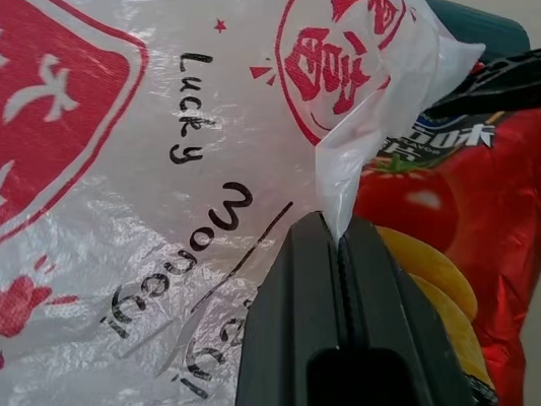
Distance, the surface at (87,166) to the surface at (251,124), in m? 0.048 metres
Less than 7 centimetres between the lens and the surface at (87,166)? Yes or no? No
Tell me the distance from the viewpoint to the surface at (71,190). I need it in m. 0.113 metres
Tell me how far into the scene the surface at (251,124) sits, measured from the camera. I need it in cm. 11.8 centimetres
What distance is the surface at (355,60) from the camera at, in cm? 12.5 centimetres
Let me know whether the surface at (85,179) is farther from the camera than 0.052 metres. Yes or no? Yes
